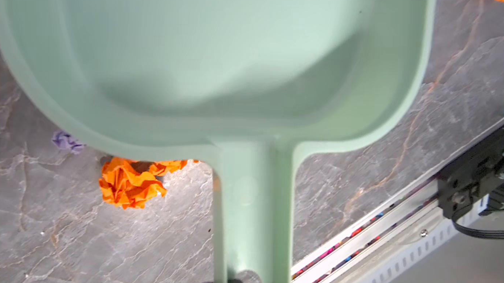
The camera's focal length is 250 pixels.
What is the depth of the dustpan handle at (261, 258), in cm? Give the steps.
Physical size ~ 2.7 cm
Opposite edges: (214, 257), (291, 259)
Size in the image = sqrt((291 - 214)**2 + (259 - 257)**2) = 77 px
Distance = focal length * physical size / size in the image = 250 * 2.7 / 77 = 8.8 cm
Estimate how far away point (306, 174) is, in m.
0.197
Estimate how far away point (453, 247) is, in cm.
31.9
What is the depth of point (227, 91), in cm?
10.6
